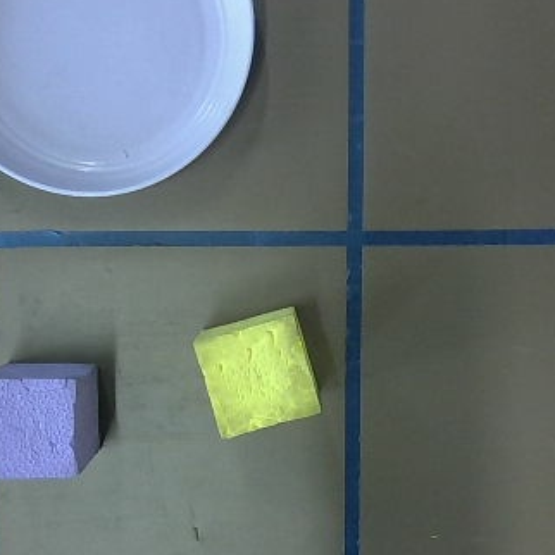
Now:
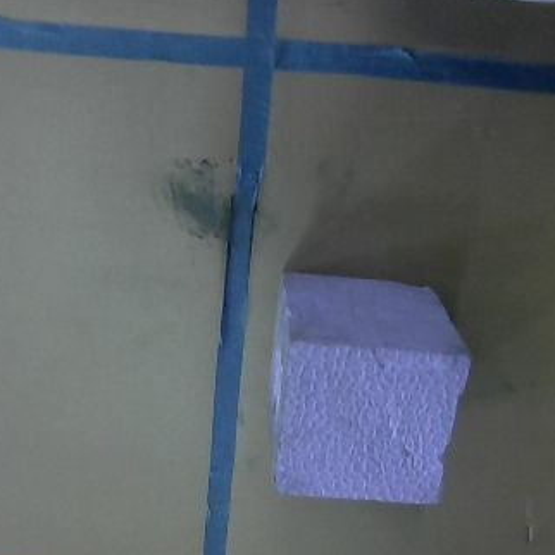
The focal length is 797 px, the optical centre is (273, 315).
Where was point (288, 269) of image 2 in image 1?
[11, 362]
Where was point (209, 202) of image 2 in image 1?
out of view
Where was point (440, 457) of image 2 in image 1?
[70, 444]
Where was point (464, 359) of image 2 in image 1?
[71, 381]
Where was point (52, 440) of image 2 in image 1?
out of view
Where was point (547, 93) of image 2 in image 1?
[138, 246]
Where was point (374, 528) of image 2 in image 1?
[93, 538]
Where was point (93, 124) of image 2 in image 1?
out of view
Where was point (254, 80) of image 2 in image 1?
out of view
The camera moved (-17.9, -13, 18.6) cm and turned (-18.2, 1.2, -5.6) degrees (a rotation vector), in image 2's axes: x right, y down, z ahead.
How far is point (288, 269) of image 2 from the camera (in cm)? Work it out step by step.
In image 1: (11, 362)
Lens distortion: small
Without the rotation = (11, 362) rotated by (18.2, -1.2, 5.6) degrees = (-9, 75)
Parallax in x = -9 - 288 = -297 px
Pixels from centre = -9 - 273 = -282 px
Depth = (focal length · move right - pixels from centre · move ahead) / parallax = (797 · (-17.9) - (-282) · 18.6) / (-297) = (-14266.3 - (-5245.2)) / (-297) = -9021.1 / (-297) = 30.4 cm
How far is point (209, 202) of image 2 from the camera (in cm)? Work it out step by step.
In image 1: out of view, so can't triangulate
Depth ≈ 29.4 cm
